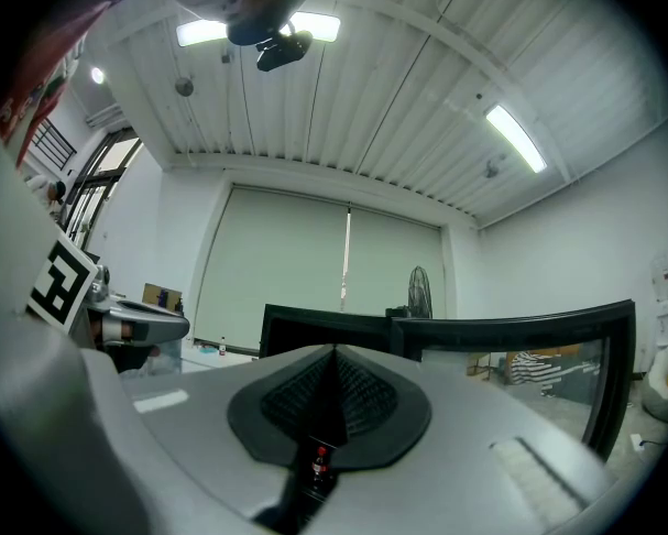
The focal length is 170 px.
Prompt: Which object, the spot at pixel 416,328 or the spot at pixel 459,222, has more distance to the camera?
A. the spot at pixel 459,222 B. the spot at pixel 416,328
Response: A

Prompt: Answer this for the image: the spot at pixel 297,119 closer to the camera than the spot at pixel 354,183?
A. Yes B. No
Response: A

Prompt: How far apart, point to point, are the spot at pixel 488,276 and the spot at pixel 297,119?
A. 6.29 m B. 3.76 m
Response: B

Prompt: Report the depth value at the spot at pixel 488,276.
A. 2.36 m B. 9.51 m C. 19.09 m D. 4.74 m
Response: A

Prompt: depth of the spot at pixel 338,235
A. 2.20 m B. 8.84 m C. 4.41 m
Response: A

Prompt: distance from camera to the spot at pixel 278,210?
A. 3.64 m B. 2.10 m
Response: B

